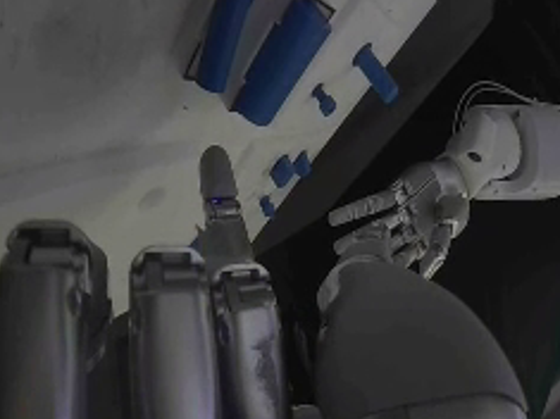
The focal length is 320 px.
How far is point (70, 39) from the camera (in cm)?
10.7
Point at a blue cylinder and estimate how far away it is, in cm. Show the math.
Position in the image: (289, 48)
Opposite edges: (263, 46), (301, 71)
Size in the image = sqrt((301 - 263)**2 + (71 - 46)**2) = 45 px
Physical size ~ 2.4 cm
Depth = focal length * physical size / size in the image = 320 * 2.4 / 45 = 17.1 cm
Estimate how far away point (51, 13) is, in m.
0.093
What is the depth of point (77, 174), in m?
0.158
